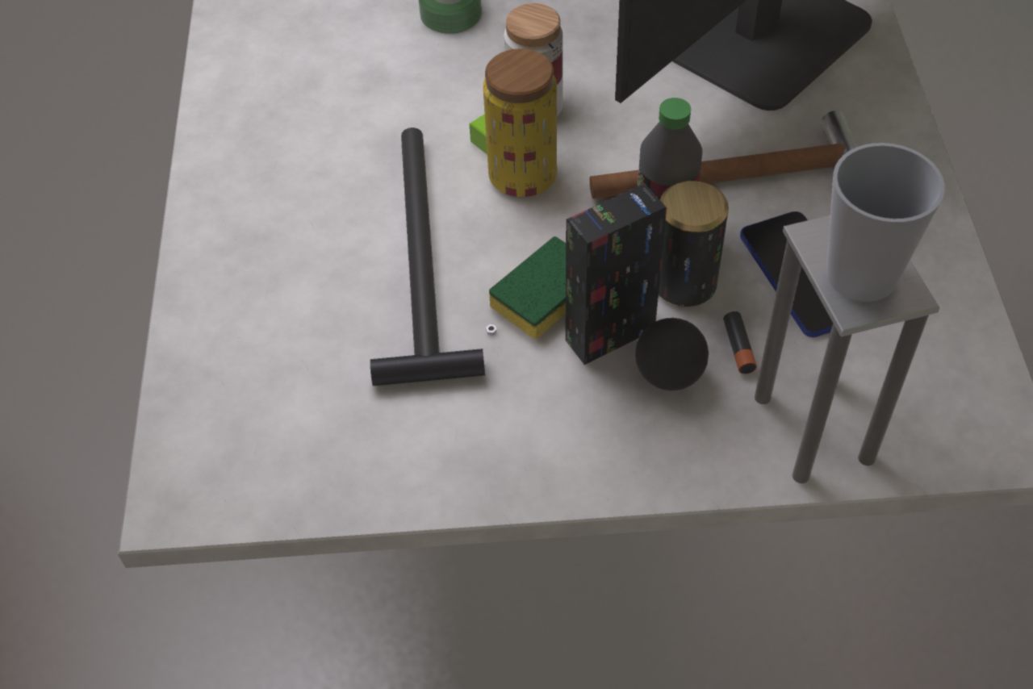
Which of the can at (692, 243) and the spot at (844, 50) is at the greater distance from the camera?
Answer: the spot at (844, 50)
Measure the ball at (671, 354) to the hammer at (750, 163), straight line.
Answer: approx. 1.0 ft
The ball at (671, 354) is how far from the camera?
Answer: approx. 3.9 ft
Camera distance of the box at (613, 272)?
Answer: approx. 3.9 ft
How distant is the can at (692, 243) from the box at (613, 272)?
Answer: approx. 0.3 ft
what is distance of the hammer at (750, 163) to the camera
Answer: approx. 4.6 ft
